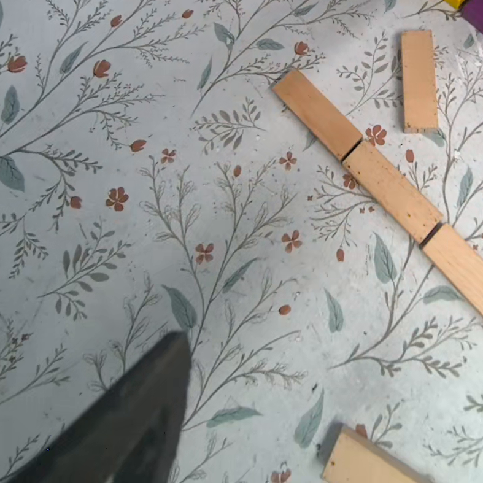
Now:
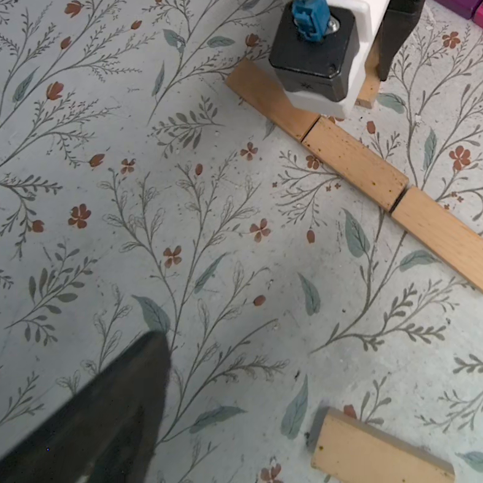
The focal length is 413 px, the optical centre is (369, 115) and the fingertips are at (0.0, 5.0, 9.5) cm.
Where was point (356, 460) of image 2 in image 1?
[365, 479]
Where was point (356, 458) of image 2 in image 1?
[365, 477]
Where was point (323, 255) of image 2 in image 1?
[351, 275]
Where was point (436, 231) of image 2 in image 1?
[464, 271]
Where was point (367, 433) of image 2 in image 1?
[377, 455]
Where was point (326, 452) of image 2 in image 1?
[338, 468]
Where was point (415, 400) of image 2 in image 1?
[424, 430]
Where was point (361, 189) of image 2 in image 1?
[395, 218]
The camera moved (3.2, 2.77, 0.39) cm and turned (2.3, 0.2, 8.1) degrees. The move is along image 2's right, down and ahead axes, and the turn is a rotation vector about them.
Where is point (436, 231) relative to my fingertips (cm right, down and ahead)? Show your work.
Match in image 1: (464, 271)
Lens distortion: small
Corrected for the turn = (464, 271) rotated by (-2.3, -0.2, -8.1) degrees = (486, 275)
Parallax in x = 486 - 436 = 50 px
Pixels from centre = 486 - 369 = 117 px
Depth = (focal length * move right - pixels from centre * move ahead) / parallax = (413 * 3.2 - 117 * 0.39) / 50 = (1321.6 - 45.63) / 50 = 1275.97 / 50 = 25.5 cm
Right of the camera ~ 4.2 cm
Down from the camera ~ 6.7 cm
From the fingertips = (right, down, depth) - fingertips = (4.2, 6.7, 25.5) - (0.0, 5.0, 9.5) = (4.2, 1.7, 16.0) cm
Between the fingers? no
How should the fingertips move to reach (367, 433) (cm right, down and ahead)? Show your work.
Match in image 1: (377, 455)
Lens distortion: small
Corrected for the turn = (377, 455) rotated by (-2.3, -0.2, -8.1) degrees = (426, 479)
Parallax in x = 426 - 367 = 59 px
Pixels from centre = 426 - 369 = 57 px
Depth = (focal length * move right - pixels from centre * move ahead) / parallax = (413 * 3.2 - 57 * 0.39) / 59 = (1321.6 - 22.23) / 59 = 1299.37 / 59 = 22.0 cm
Right of the camera ~ -0.1 cm
Down from the camera ~ 15.9 cm
From the fingertips = (right, down, depth) - fingertips = (-0.1, 15.9, 22.0) - (0.0, 5.0, 9.5) = (-0.1, 10.9, 12.5) cm
Between the fingers? no
